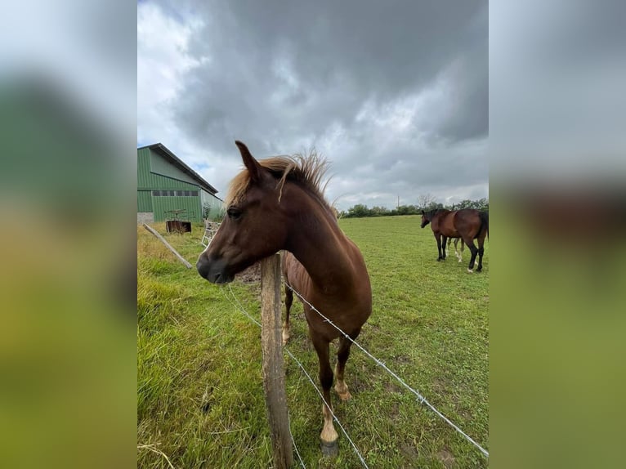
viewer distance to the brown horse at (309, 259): 126.5 centimetres
